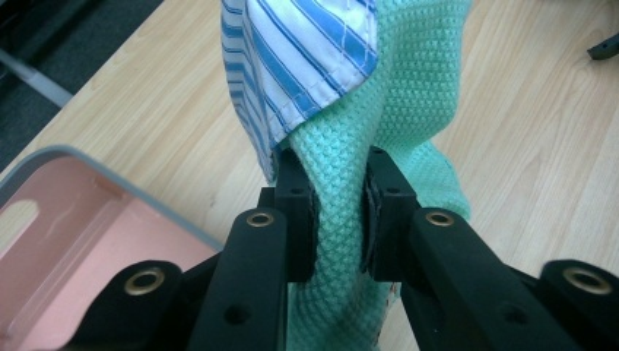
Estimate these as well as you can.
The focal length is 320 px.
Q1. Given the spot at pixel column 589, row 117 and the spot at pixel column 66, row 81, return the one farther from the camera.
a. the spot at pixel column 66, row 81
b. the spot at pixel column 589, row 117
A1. a

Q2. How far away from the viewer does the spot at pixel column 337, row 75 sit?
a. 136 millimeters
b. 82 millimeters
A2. b

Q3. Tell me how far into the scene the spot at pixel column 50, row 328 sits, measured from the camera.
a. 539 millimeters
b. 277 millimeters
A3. b

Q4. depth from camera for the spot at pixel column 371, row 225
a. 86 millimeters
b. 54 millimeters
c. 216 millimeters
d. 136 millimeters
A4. a

